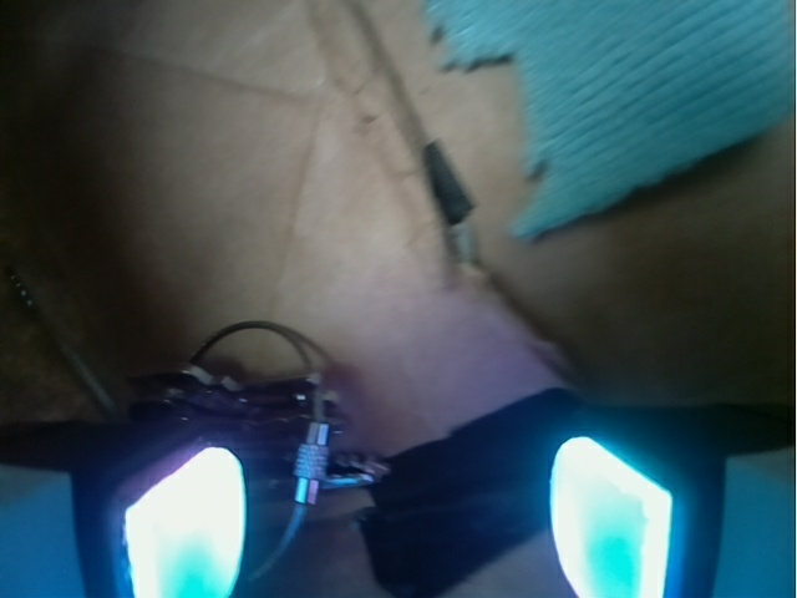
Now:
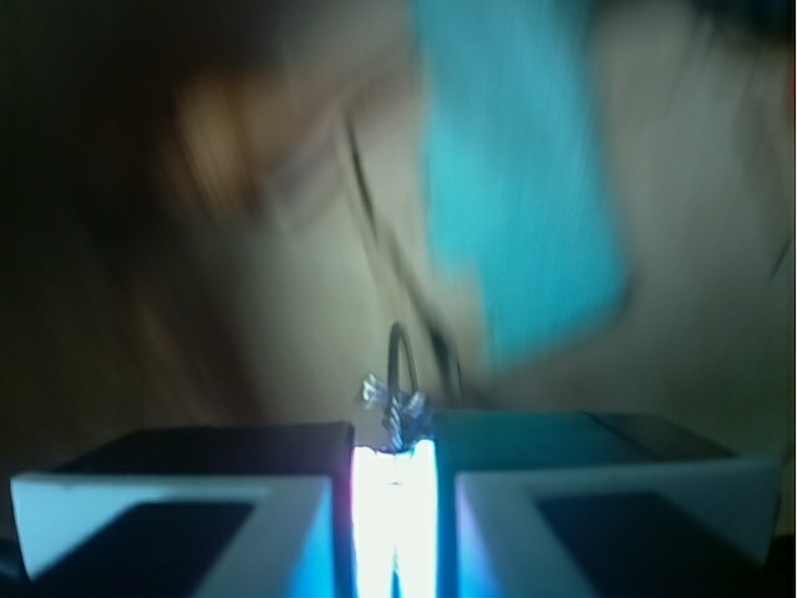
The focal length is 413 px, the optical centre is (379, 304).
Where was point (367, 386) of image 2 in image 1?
moved
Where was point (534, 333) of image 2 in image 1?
[527, 234]
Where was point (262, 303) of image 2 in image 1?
[92, 204]
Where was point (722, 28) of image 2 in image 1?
out of view
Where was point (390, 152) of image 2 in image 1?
out of view
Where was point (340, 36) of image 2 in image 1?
out of view
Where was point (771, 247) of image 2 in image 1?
out of view
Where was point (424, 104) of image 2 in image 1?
out of view
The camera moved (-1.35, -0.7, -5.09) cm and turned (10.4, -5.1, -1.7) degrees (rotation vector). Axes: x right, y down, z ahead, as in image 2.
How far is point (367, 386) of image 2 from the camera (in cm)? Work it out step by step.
Match in image 1: it moved, so can't triangulate
Depth by eye ≈ 13.9 cm
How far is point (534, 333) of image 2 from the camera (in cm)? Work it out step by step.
Match in image 1: (527, 234)
Lens distortion: small
Without the rotation = (527, 234) rotated by (-10.4, 5.1, 1.7) degrees = (569, 314)
Shift in x = 569 - 534 = 35 px
Pixels from centre = 569 - 379 = 190 px
Depth = (focal length · move right - pixels from centre · move ahead) / shift = (413 · (-1.35) - 190 · (-5.09)) / 35 = (-557.55 - (-967.1)) / 35 = 409.55 / 35 = 11.7 cm
